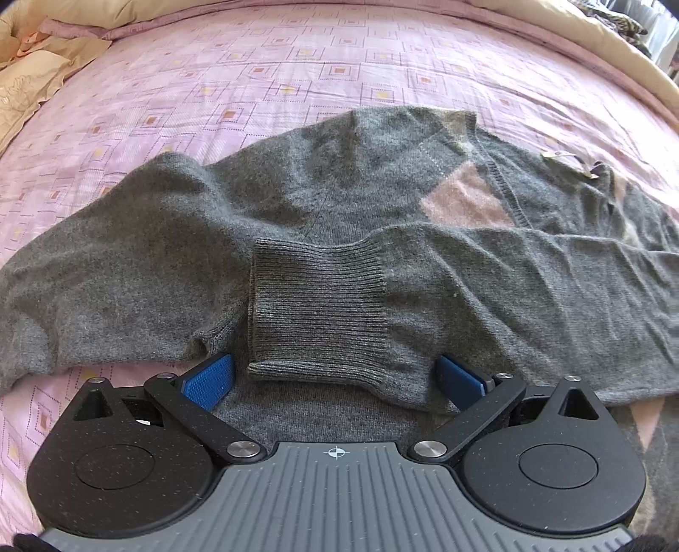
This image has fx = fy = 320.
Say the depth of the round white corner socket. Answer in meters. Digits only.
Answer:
Not in view
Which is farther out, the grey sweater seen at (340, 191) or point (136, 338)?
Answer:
grey sweater seen at (340, 191)
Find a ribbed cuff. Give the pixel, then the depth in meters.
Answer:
(318, 314), 0.145 m
